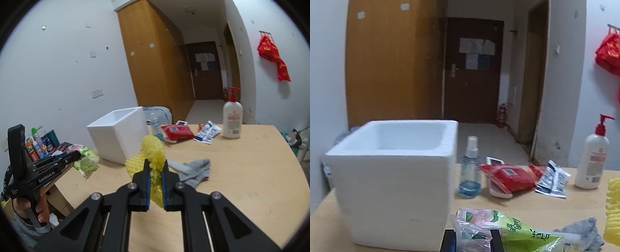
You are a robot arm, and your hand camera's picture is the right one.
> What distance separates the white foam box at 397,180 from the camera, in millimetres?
264
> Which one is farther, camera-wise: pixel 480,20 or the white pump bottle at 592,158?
pixel 480,20
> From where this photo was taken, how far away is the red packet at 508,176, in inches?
17.3
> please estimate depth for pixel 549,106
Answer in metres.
2.179
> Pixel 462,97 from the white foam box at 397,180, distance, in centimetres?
400.3
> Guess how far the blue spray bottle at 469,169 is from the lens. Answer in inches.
17.6
